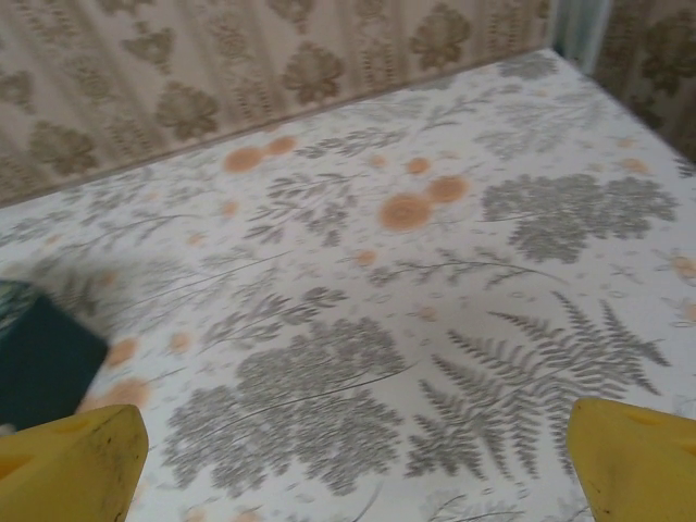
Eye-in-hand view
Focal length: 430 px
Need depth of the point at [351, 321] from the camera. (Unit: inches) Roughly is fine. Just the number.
11
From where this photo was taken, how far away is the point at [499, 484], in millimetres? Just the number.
212
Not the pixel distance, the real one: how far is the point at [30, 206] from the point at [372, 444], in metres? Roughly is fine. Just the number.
0.43
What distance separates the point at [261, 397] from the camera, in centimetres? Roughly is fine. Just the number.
26
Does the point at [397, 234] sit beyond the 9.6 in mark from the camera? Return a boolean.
True
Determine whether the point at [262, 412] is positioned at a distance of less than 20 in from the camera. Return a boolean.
True
